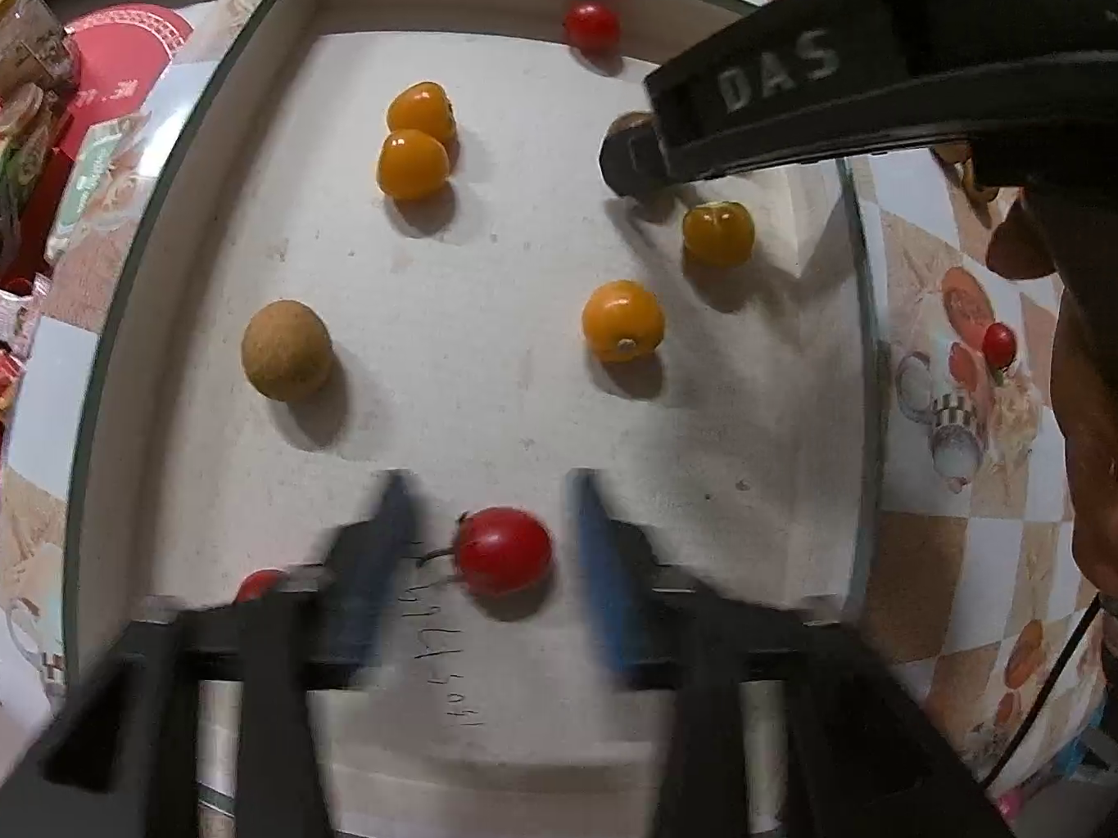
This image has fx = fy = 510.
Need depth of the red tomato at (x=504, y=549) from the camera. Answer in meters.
Around 0.108 m
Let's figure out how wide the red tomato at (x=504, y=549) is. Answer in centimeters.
Around 2.4 cm
